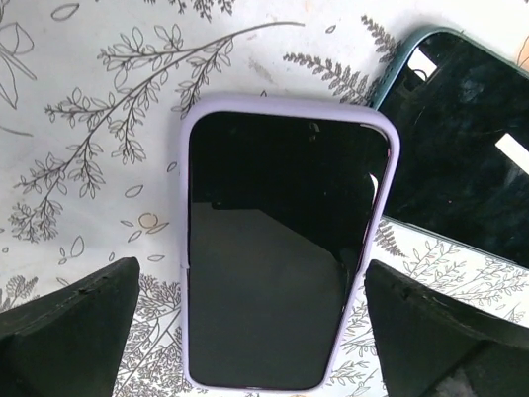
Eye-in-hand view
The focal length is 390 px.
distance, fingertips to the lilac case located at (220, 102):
6 cm
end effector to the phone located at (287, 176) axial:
2 cm
